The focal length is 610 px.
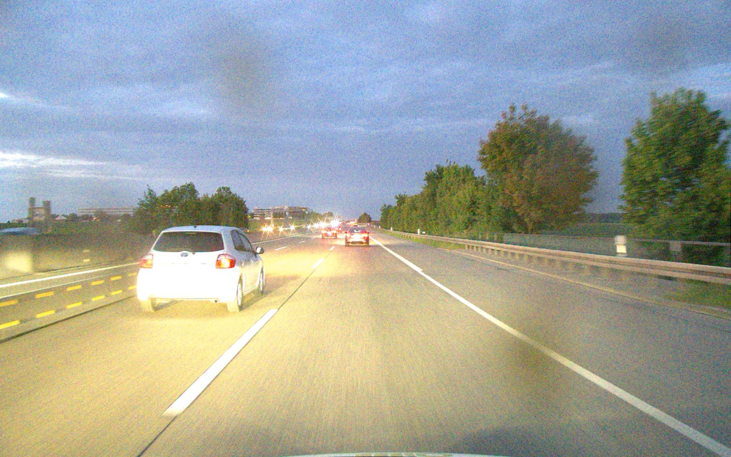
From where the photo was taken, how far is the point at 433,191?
7570cm

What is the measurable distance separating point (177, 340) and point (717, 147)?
103 ft

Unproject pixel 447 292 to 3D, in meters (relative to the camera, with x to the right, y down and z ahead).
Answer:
(1.78, 1.52, 14.46)

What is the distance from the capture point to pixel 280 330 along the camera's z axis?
9.11 meters

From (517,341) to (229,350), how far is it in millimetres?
3754

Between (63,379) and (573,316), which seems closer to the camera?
(63,379)

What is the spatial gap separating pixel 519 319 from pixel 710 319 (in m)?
3.10

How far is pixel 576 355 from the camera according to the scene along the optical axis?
287 inches

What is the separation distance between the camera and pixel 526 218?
1511 inches

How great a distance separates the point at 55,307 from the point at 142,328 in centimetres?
151

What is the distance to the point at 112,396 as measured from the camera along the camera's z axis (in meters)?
5.52

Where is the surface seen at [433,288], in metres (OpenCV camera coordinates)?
(1.57, 1.54, 15.71)

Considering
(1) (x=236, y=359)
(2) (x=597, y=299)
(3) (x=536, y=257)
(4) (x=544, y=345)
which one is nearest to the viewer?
(1) (x=236, y=359)

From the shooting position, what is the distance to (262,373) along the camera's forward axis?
6.37 m

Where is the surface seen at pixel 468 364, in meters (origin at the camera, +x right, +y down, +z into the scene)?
(1.08, 1.49, 6.86)

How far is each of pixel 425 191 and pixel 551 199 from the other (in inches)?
1644

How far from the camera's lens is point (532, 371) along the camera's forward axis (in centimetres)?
654

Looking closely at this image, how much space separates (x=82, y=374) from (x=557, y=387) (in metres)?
4.82

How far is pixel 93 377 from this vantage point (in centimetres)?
627

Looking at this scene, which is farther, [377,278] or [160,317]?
[377,278]

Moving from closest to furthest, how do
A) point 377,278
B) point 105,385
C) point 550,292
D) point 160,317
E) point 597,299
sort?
point 105,385 → point 160,317 → point 597,299 → point 550,292 → point 377,278

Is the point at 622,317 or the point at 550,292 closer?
the point at 622,317

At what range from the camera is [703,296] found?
1153 centimetres
